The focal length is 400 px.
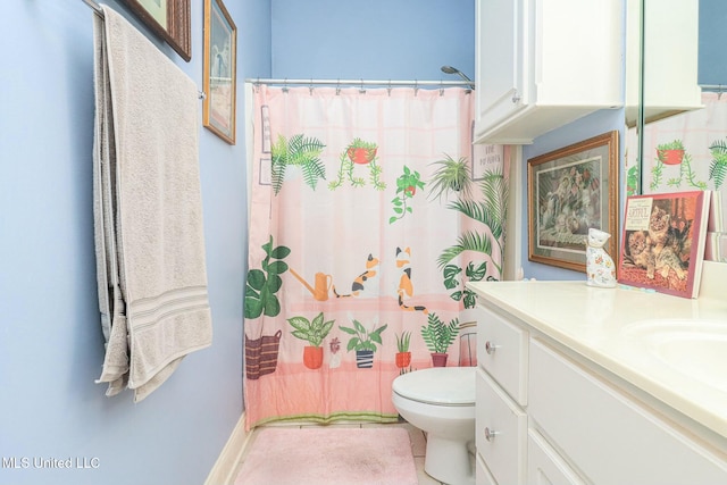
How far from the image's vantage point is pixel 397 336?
2.02 meters

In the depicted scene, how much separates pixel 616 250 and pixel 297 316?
4.62ft

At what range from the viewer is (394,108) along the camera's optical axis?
1.97 m

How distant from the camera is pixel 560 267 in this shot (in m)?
1.63

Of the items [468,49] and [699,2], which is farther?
[468,49]

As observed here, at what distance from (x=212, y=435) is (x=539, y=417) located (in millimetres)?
1204

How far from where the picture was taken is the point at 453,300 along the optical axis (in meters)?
2.00

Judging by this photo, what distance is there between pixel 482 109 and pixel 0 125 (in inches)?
60.4

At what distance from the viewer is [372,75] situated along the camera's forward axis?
251 centimetres

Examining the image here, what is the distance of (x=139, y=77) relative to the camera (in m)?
0.82

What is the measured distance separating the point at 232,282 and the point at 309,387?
2.31 feet

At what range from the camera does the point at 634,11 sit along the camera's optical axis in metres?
1.25

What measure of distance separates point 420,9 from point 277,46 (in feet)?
3.07

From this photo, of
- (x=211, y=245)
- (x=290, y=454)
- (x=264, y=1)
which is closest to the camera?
(x=211, y=245)

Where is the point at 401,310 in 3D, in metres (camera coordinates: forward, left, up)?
(2.01, -0.19, -0.35)

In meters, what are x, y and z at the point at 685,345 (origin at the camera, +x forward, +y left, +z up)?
(0.75, -0.61, -0.20)

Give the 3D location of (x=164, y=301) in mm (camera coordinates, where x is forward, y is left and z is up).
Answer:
(907, 457, -135)

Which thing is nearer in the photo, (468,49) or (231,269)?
(231,269)

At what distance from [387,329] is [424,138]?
99cm

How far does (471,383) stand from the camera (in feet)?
5.32

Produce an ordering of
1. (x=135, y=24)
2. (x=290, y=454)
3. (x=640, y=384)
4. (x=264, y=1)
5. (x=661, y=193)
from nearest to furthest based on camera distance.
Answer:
(x=640, y=384) → (x=135, y=24) → (x=661, y=193) → (x=290, y=454) → (x=264, y=1)

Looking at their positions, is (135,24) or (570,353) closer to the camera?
(570,353)

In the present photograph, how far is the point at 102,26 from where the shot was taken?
733 millimetres
